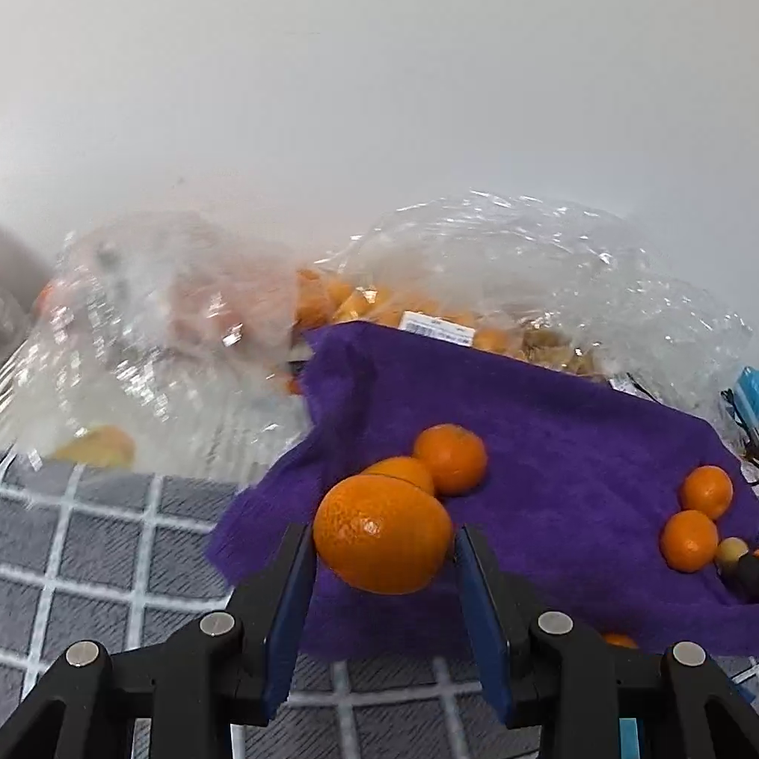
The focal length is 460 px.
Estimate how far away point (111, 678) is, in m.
0.061
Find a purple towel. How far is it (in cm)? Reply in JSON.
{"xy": [588, 465], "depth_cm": 30.5}
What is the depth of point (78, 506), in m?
0.177
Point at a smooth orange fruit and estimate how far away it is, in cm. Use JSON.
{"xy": [381, 532], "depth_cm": 10.7}
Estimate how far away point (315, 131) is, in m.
0.348
